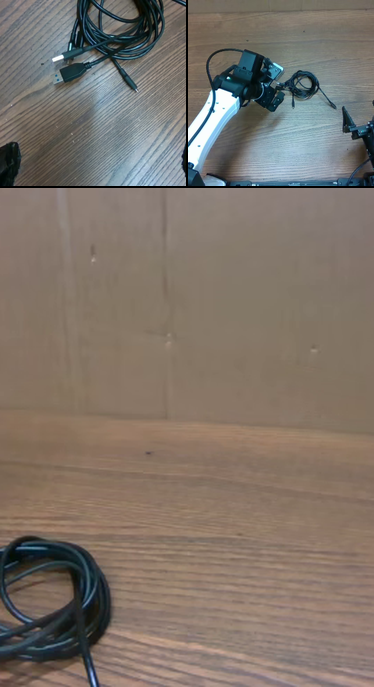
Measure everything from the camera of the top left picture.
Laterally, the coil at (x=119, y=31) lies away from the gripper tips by 0.021 m right.
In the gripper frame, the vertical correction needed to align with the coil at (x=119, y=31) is 0.046 m up.
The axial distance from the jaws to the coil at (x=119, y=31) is 0.186 m.
